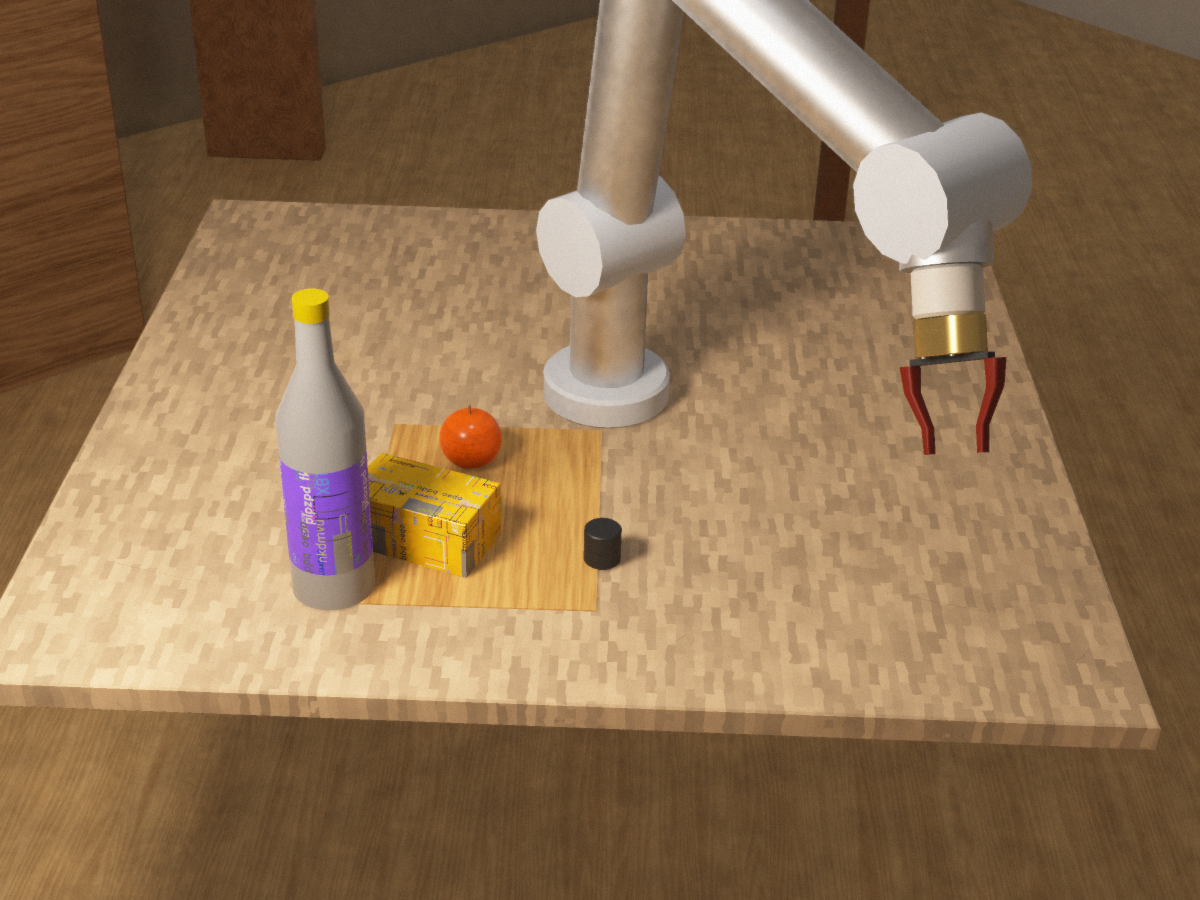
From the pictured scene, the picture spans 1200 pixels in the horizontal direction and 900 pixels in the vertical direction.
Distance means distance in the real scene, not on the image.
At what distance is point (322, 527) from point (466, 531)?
13.9 centimetres

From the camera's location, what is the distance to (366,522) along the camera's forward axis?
1.477 meters

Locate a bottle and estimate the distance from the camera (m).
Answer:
(324, 469), 1.415 m

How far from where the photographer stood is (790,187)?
13.058 ft

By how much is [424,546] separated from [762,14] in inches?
22.43

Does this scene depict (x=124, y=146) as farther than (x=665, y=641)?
Yes

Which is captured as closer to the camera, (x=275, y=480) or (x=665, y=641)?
(x=665, y=641)

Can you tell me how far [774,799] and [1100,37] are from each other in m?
3.393

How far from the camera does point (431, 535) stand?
1531mm

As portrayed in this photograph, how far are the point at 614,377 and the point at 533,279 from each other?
1.085 feet

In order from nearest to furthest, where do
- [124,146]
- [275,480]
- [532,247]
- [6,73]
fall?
[275,480] → [532,247] → [6,73] → [124,146]

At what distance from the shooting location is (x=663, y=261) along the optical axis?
1.715 m

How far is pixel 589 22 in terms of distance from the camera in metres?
4.932

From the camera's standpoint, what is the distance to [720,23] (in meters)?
1.459

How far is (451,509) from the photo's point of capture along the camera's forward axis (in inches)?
60.21

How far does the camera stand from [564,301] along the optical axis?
2003 mm

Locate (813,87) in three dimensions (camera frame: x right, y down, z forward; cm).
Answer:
(18.5, -31.4, 143.2)

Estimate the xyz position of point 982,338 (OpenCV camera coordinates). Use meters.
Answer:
(0.328, -0.096, 1.415)
